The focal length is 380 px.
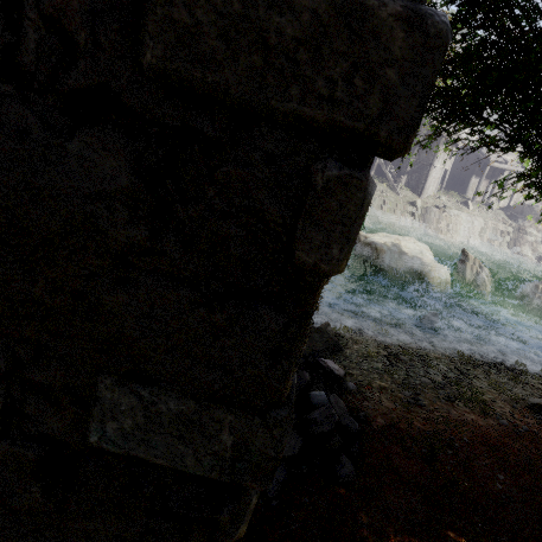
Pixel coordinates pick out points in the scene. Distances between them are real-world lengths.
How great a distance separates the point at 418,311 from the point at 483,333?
292 centimetres

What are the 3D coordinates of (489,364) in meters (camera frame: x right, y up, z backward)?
(7.46, -3.19, -12.59)

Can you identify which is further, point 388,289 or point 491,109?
point 388,289

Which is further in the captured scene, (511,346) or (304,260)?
(511,346)

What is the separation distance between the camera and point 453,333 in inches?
602

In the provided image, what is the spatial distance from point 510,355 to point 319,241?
647 inches

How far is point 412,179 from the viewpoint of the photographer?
3869 centimetres

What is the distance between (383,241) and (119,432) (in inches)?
895

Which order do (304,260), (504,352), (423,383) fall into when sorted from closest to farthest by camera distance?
(304,260) → (423,383) → (504,352)

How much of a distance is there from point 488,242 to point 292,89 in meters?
38.6

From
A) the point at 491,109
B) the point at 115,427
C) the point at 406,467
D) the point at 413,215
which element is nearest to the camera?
the point at 115,427

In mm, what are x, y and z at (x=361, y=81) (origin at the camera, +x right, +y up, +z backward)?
(223, 470, -893)

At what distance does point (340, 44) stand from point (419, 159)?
137 feet

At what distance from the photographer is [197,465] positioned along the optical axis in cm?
147

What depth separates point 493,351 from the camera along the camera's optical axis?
1423cm

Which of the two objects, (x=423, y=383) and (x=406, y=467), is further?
(x=423, y=383)

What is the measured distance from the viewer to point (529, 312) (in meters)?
21.9

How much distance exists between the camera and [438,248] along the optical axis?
96.1 feet

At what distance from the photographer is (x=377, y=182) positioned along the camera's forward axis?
3903 centimetres

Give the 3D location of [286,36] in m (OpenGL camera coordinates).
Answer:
(0.04, 0.56, -0.87)

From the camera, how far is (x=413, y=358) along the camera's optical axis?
11565mm

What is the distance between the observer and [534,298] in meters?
21.7

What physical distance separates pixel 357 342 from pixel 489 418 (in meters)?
4.30
